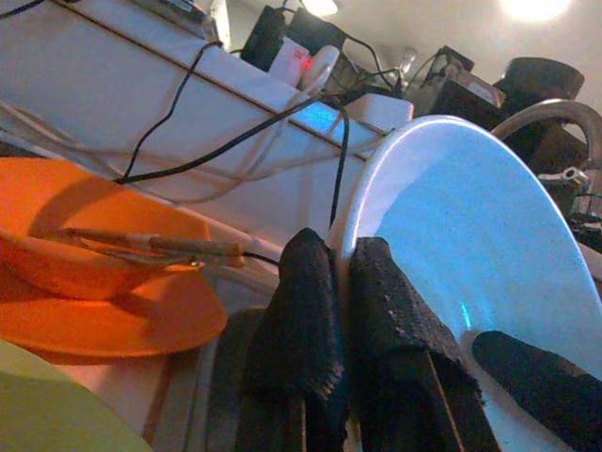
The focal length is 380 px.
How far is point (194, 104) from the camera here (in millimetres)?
448

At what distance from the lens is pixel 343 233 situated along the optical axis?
0.09m

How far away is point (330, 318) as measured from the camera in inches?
2.49

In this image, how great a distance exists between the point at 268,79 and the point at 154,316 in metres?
0.30

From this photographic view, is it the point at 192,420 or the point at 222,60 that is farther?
the point at 222,60

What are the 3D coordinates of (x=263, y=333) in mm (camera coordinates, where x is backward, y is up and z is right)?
(-64, -18, -6)

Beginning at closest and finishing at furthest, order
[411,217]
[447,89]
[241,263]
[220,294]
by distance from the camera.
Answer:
1. [411,217]
2. [241,263]
3. [220,294]
4. [447,89]

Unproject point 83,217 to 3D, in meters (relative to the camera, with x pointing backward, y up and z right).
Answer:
(-0.340, 0.012, -0.197)

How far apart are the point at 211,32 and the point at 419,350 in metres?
0.44

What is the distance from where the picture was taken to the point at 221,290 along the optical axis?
41.3 centimetres

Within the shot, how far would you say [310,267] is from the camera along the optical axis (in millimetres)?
74

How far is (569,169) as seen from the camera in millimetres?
312

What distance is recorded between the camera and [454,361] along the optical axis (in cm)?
6.1

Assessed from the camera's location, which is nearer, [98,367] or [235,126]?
[98,367]

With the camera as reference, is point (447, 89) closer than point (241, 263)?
No

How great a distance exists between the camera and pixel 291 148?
48.5cm

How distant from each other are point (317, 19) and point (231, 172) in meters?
0.24

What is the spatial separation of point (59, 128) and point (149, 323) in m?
0.30

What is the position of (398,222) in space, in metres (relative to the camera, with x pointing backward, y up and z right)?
(-0.167, 0.004, 0.043)

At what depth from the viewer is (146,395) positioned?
0.23 meters

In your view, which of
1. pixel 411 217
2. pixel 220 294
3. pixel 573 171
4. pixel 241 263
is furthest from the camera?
pixel 220 294

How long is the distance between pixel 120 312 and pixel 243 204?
0.25 metres

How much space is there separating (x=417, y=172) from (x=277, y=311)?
4.20 inches
